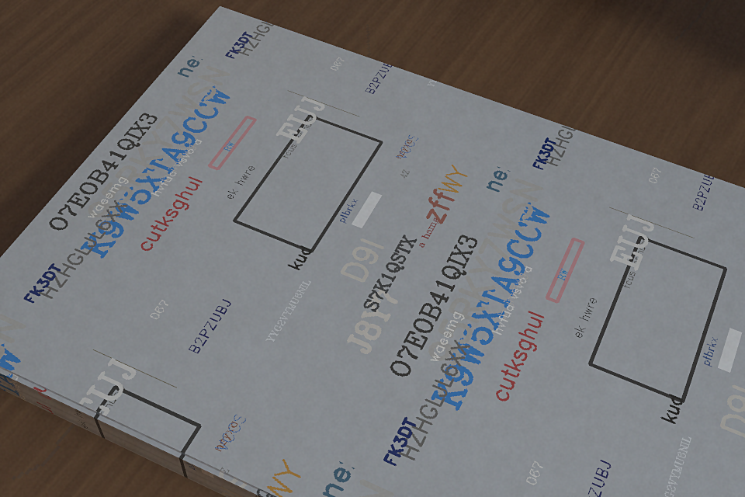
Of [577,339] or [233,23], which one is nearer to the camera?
[577,339]

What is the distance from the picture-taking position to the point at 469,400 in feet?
0.690

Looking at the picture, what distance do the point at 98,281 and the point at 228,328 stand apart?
3.2cm

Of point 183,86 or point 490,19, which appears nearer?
point 183,86

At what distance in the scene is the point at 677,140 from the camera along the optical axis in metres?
0.270

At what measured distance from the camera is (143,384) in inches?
8.29

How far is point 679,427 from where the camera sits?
0.208 meters

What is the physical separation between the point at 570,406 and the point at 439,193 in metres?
0.062

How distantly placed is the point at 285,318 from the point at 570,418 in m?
0.064

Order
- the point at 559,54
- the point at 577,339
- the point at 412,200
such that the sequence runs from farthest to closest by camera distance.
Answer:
1. the point at 559,54
2. the point at 412,200
3. the point at 577,339

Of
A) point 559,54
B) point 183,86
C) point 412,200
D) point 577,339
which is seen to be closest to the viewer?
point 577,339

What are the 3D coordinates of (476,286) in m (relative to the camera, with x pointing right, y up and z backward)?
(0.023, -0.008, -0.228)

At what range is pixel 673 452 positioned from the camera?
0.205 metres

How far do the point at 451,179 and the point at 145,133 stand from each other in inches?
3.03

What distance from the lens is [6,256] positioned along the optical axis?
22.9cm

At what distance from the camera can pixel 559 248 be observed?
0.235 m

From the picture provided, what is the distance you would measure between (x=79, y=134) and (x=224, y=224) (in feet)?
0.187

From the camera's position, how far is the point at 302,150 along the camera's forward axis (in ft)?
0.823

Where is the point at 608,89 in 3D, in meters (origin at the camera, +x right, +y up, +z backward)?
(0.066, 0.044, -0.281)

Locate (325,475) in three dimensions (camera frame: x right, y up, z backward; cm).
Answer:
(-0.9, -4.5, -20.0)

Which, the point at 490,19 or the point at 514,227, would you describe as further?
the point at 490,19

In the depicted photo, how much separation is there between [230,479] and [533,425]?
6.2cm

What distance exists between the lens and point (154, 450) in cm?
20.6
